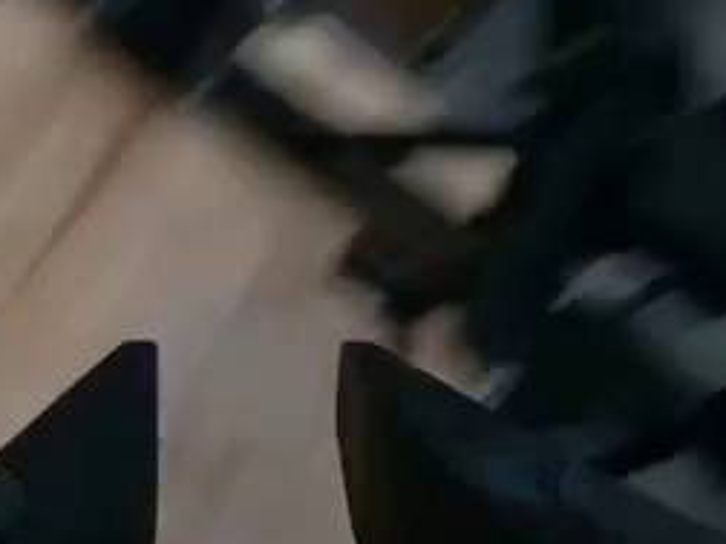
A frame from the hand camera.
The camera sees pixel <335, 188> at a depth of 797 mm.
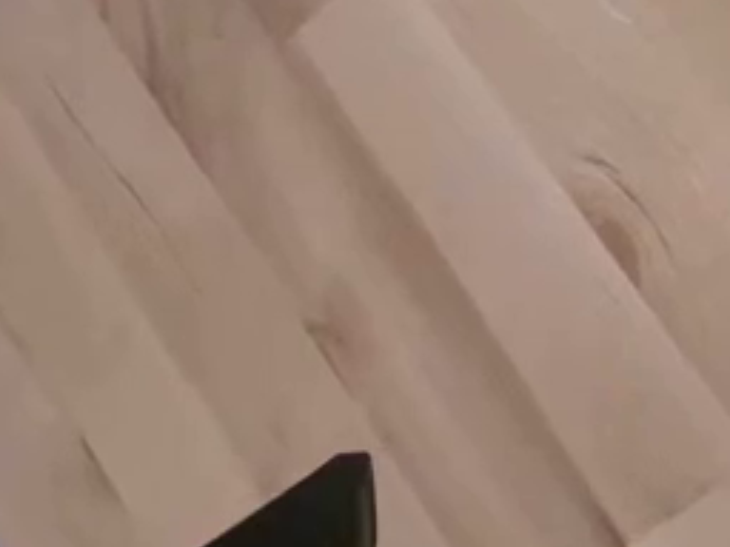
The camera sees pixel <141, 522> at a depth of 323 mm.
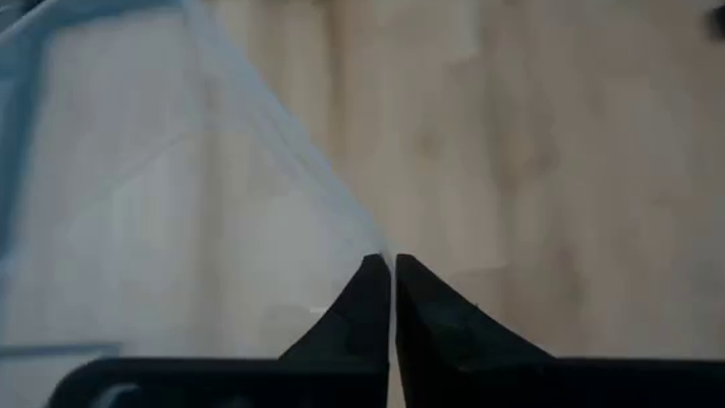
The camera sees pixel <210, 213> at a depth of 407 mm.
